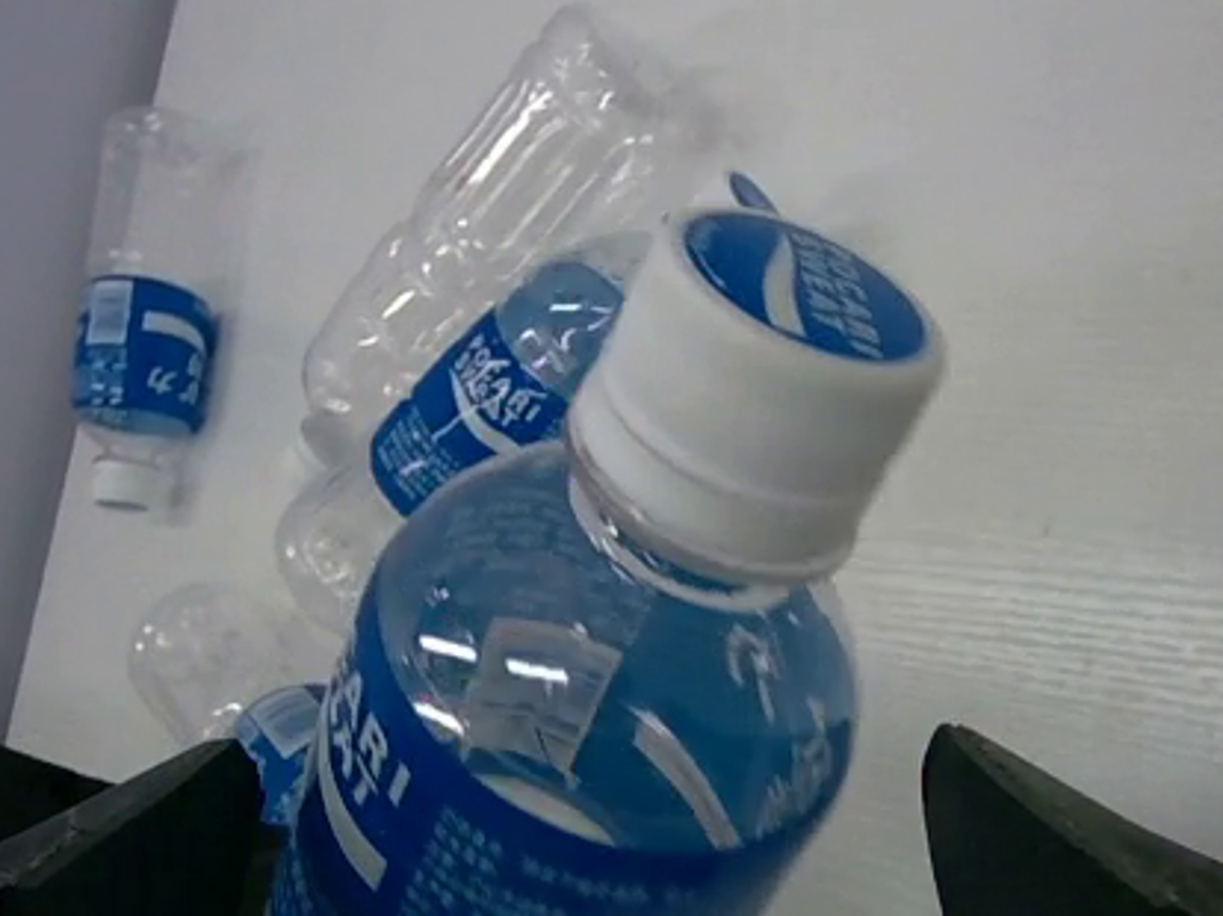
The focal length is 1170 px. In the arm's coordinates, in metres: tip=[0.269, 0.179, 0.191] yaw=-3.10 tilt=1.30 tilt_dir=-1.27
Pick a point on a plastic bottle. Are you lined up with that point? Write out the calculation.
Plastic bottle: pixel (536, 746)
Spot straight below the gripper: (588, 756)
Error right in the picture ≈ 0.027 m, ignoring height (the point only appears left of the landing spot because of the viewpoint)
Error up in the picture ≈ -0.007 m
Picture right, in the arm's axes = (cos(yaw), sin(yaw)) = (cos(-3.10), sin(-3.10)) = (-0.999, -0.042)
Picture up, in the arm's axes = (-sin(yaw), cos(yaw)) = (0.042, -0.999)
Move = error right × picture right + error up × picture up = 0.027 × (-0.999, -0.042) + (-0.007) × (0.042, -0.999) = (-0.027, 0.006) m
New position = tip + move = (0.269, 0.179) + (-0.027, 0.006) = (0.242, 0.185) m
Length of the move = √((-0.027)² + 0.006²) = 0.028 m
Lined up (within 0.02 m)? 0.028 ≥ 0.02, so no
